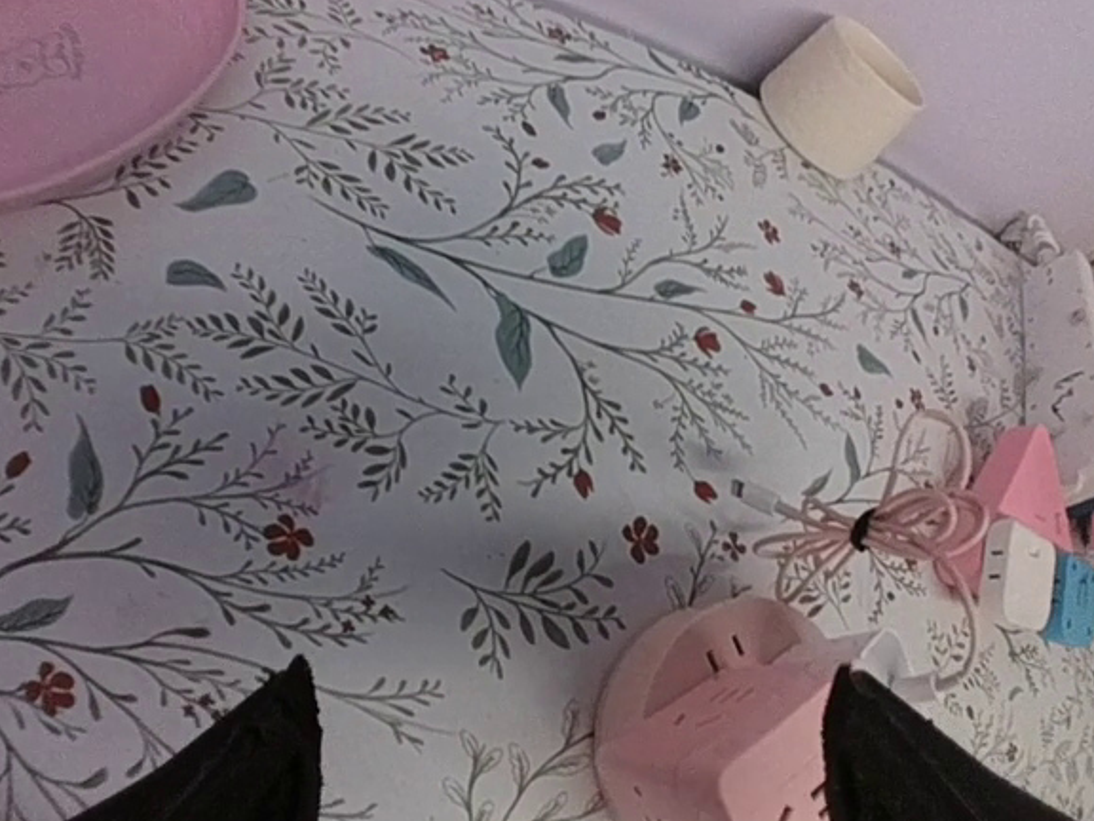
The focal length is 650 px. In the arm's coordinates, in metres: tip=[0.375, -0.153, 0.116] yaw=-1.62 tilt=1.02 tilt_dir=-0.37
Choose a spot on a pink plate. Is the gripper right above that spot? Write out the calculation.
Pink plate: pixel (101, 37)
Going straight down, the gripper lands at: (411, 703)
Offset right in the image ≈ -0.186 m
Offset up in the image ≈ 0.237 m
Image right, in the arm's axes = (cos(yaw), sin(yaw)) = (cos(-1.62), sin(-1.62)) = (-0.049, -0.999)
Image up, in the arm's axes = (-sin(yaw), cos(yaw)) = (0.999, -0.049)
Move = offset right × image right + offset up × image up = -0.186 × (-0.049, -0.999) + 0.237 × (0.999, -0.049) = (0.246, 0.174) m
New position = tip + move = (0.375, -0.153) + (0.246, 0.174) = (0.621, 0.021) m
Distance to move = √(0.246² + 0.174²) = 0.301 m
Lined up (within 0.02 m)? 0.301 ≥ 0.02, so no
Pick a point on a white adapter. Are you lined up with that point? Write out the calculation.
White adapter: pixel (1020, 559)
Going straight down, the gripper lands at: (411, 703)
Offset right in the image ≈ 0.295 m
Offset up in the image ≈ 0.052 m
Image right, in the arm's axes = (cos(yaw), sin(yaw)) = (cos(-1.62), sin(-1.62)) = (-0.049, -0.999)
Image up, in the arm's axes = (-sin(yaw), cos(yaw)) = (0.999, -0.049)
Move = offset right × image right + offset up × image up = 0.295 × (-0.049, -0.999) + 0.052 × (0.999, -0.049) = (0.037, -0.297) m
New position = tip + move = (0.375, -0.153) + (0.037, -0.297) = (0.412, -0.450) m
Distance to move = √(0.037² + (-0.297)²) = 0.299 m
Lined up (within 0.02 m)? 0.299 ≥ 0.02, so no
